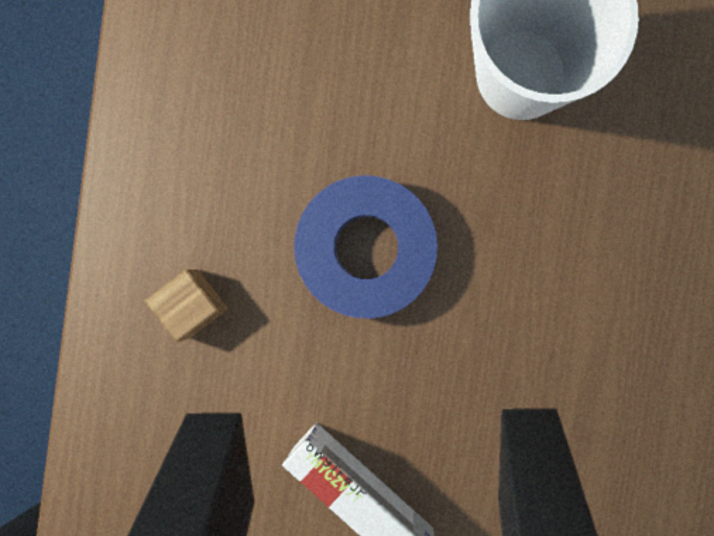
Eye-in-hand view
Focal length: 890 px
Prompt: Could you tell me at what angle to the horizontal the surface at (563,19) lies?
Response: 84 degrees.

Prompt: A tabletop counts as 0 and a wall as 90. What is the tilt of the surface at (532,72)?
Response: 0 degrees.

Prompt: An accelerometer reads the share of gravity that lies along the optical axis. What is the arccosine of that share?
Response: 3 degrees.

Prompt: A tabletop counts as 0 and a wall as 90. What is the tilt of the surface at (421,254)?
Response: 0 degrees.

